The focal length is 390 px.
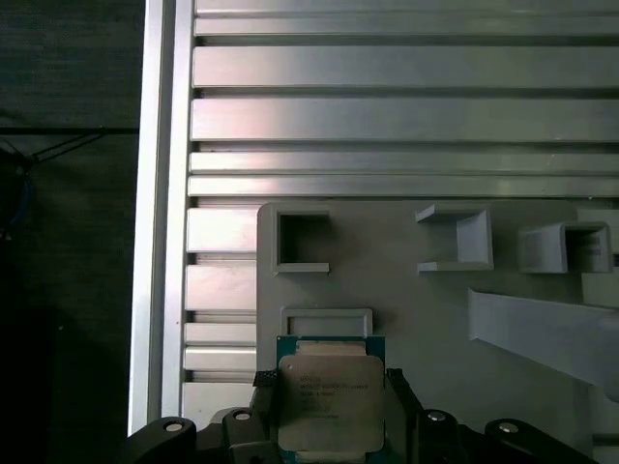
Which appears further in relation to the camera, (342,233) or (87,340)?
(87,340)

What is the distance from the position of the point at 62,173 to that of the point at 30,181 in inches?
3.90

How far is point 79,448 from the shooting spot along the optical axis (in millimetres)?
1067

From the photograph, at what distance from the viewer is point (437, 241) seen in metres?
0.258

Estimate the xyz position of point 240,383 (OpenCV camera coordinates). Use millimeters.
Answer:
(-45, 100, 259)

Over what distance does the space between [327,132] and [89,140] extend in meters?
1.000

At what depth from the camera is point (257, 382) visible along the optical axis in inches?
5.86

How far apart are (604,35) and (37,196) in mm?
1346

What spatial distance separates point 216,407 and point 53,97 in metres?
1.298

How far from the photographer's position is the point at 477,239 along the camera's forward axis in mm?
228

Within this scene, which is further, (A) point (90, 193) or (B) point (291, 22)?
(A) point (90, 193)

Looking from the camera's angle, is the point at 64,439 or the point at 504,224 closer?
the point at 504,224

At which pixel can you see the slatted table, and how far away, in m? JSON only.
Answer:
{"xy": [387, 115], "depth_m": 0.273}

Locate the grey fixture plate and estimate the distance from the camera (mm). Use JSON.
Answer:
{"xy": [435, 310], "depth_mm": 254}

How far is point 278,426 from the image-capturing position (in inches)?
5.90

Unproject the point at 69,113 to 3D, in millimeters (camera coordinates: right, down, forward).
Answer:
(-737, -378, 1173)

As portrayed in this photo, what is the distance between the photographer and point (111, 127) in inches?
45.80

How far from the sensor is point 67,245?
1125 millimetres

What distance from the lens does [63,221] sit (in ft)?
3.717
